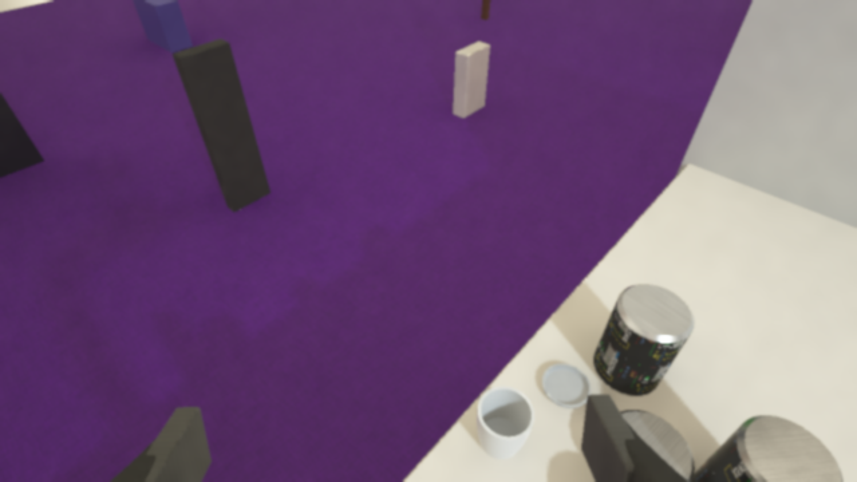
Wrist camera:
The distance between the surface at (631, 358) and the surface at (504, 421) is 14.5 cm.
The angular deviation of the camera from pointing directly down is 46°.
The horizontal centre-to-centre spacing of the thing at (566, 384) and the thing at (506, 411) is 9.8 cm.
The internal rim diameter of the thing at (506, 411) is 4.8 cm.
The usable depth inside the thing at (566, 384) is 0.7 cm.
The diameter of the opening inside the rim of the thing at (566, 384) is 4.8 cm.
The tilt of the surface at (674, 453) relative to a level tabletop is 0°.
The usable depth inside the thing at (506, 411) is 5.1 cm.
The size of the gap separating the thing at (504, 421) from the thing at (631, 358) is 11.1 cm.
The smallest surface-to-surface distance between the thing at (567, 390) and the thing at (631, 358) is 1.5 cm.
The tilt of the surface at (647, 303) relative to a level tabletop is 0°.
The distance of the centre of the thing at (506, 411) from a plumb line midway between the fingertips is 18.4 cm.
